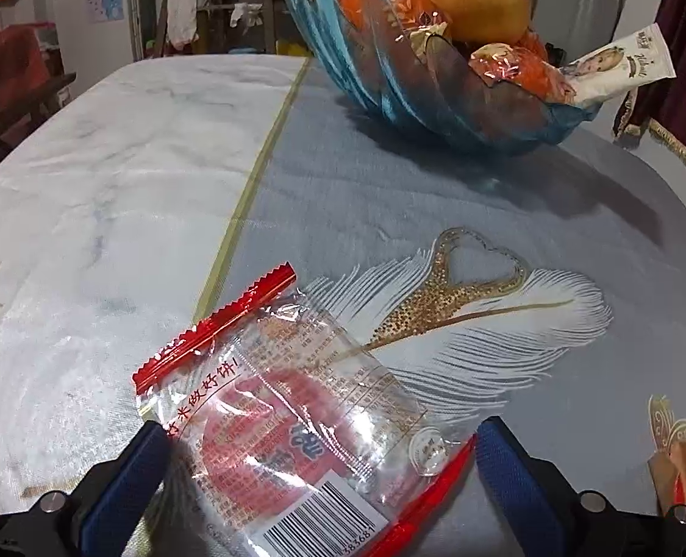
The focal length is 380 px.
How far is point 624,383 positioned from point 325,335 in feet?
0.527

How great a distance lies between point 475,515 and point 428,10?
25.0 centimetres

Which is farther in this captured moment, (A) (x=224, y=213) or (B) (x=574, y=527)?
(A) (x=224, y=213)

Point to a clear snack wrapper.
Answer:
[299,434]

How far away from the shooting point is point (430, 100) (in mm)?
209

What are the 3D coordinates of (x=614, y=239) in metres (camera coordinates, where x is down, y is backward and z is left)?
(-0.036, -0.239, -0.214)

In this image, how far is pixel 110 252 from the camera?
16.1 centimetres

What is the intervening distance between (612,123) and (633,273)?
3.078ft

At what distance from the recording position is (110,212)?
18.0 centimetres

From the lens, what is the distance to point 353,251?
18.1 centimetres

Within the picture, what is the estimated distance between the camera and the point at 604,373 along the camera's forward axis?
0.154 m

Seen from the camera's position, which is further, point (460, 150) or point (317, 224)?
point (460, 150)

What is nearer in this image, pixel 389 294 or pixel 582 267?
pixel 389 294

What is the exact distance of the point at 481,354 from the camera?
0.151 metres

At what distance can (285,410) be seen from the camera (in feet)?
0.381

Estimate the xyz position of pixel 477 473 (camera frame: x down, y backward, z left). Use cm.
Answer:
(6.9, -11.6, -5.0)

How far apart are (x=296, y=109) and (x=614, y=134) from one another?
100.0 cm

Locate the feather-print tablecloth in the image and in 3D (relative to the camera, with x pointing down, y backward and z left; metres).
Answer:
[91, 244], at (-0.021, -0.163, 0.130)

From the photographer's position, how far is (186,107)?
0.897 feet
